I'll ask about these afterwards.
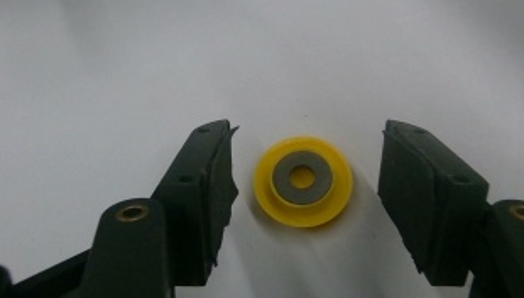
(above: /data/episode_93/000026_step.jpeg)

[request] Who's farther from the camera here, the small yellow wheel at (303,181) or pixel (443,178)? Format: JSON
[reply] {"answer": "small yellow wheel at (303,181)"}
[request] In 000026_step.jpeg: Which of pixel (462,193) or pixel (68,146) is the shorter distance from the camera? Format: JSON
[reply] {"answer": "pixel (462,193)"}
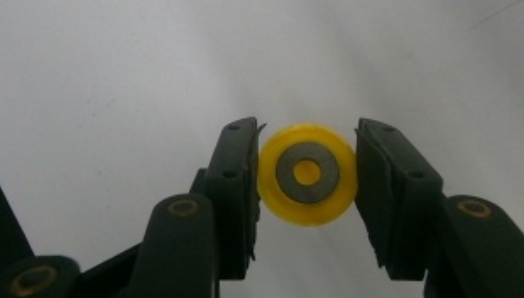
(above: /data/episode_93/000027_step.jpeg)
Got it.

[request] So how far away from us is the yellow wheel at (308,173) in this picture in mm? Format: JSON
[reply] {"answer_mm": 87}
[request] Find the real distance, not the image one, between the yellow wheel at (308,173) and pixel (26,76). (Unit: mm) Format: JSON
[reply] {"answer_mm": 145}
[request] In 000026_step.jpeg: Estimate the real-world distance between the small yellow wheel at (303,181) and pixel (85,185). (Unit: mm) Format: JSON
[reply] {"answer_mm": 73}
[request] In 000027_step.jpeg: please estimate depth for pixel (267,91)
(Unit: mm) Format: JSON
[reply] {"answer_mm": 159}
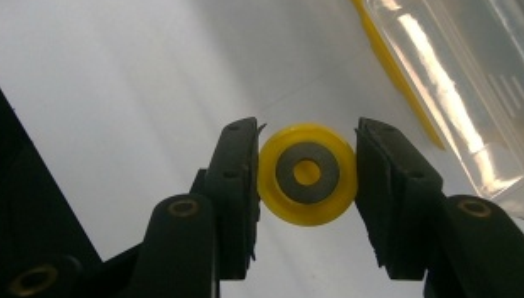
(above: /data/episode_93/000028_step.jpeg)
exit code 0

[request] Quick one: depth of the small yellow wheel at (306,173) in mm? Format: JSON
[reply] {"answer_mm": 97}
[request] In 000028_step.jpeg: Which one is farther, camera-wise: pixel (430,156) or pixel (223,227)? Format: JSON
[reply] {"answer": "pixel (430,156)"}
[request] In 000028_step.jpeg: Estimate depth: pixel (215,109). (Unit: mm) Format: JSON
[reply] {"answer_mm": 377}
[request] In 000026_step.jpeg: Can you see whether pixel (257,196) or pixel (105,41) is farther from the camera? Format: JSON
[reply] {"answer": "pixel (105,41)"}
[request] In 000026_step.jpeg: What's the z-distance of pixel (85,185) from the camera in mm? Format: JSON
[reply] {"answer_mm": 126}
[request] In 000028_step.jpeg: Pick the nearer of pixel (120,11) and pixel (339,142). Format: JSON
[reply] {"answer": "pixel (339,142)"}
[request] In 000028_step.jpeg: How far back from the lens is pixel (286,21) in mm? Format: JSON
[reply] {"answer_mm": 378}
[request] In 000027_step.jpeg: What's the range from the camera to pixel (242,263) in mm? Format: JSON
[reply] {"answer_mm": 76}
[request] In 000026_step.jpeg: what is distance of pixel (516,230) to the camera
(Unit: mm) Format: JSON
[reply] {"answer_mm": 59}
